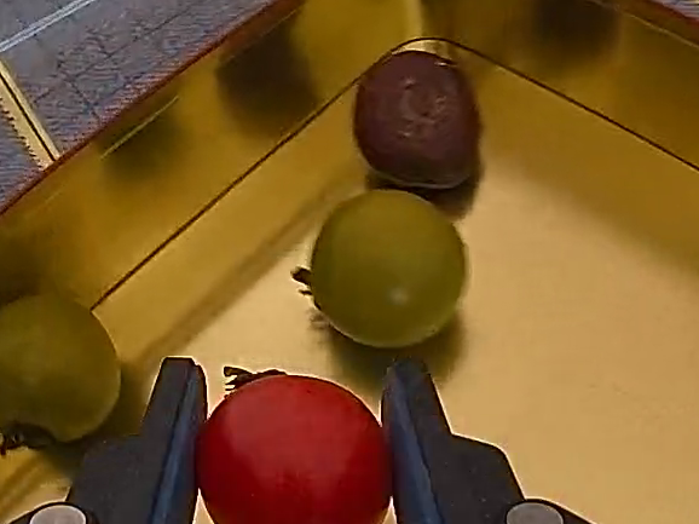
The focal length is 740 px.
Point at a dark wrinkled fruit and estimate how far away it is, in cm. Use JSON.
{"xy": [419, 125], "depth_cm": 18.9}
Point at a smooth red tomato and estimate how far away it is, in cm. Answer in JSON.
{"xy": [292, 458], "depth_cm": 10.1}
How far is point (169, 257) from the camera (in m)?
0.20
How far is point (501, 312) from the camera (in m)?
0.18
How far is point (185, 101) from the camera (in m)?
0.18
